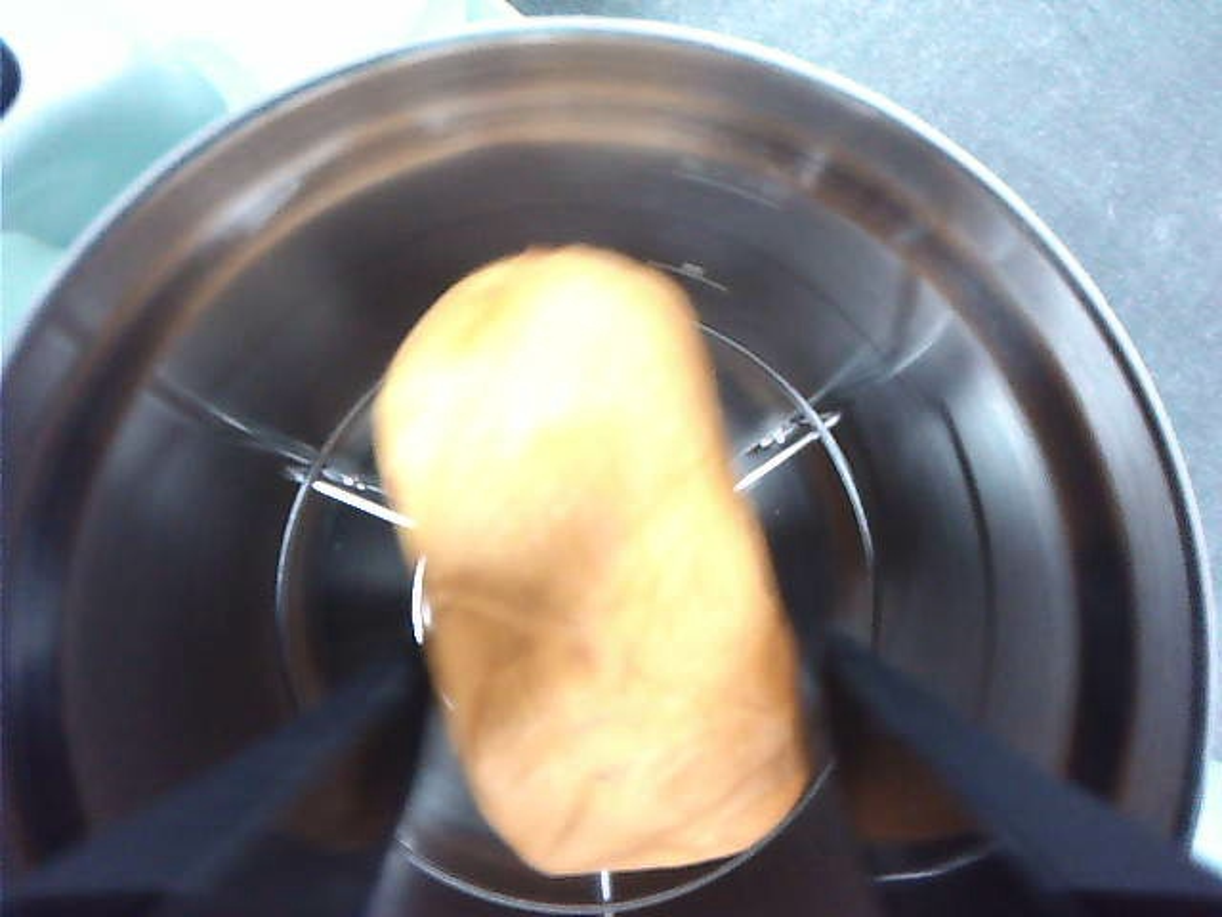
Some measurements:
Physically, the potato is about 8.4 cm in length.
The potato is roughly 4.4 cm across.
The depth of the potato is 10.9 cm.
